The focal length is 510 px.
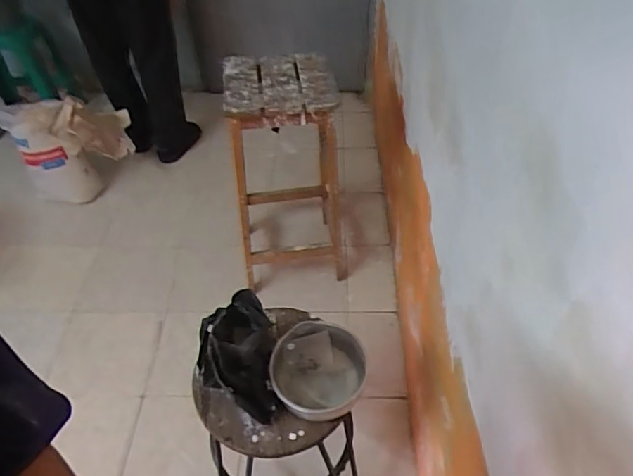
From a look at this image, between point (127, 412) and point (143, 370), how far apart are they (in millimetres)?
129

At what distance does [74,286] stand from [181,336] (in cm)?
46.1

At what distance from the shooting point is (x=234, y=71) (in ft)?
4.781

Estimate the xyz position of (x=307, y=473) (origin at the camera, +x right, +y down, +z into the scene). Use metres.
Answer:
(-0.025, 0.624, 1.348)

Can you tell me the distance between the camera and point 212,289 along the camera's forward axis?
5.933 ft

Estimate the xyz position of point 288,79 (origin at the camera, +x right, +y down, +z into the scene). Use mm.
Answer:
(-79, -439, 1413)

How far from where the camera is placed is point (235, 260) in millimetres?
1863

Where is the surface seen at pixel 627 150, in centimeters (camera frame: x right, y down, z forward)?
(65.6, -18.5, 107.1)

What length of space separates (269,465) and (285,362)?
51.2 cm

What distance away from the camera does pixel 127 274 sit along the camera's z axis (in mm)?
1875

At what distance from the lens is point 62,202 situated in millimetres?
2098

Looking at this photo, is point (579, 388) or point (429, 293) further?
point (429, 293)

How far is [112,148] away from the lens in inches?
75.02

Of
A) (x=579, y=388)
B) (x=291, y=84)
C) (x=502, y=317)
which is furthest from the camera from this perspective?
(x=291, y=84)

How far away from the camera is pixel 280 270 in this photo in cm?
183.7

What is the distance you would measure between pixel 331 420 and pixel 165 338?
0.849 meters

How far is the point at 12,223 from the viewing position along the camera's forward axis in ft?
6.511

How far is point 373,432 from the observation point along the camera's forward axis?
1.430 metres

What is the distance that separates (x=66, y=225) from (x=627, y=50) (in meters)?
1.923

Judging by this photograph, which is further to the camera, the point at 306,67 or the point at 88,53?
the point at 88,53

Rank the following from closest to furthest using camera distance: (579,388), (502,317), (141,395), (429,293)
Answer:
(579,388)
(502,317)
(429,293)
(141,395)

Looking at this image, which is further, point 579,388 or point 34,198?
point 34,198

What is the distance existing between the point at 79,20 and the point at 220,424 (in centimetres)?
196.3
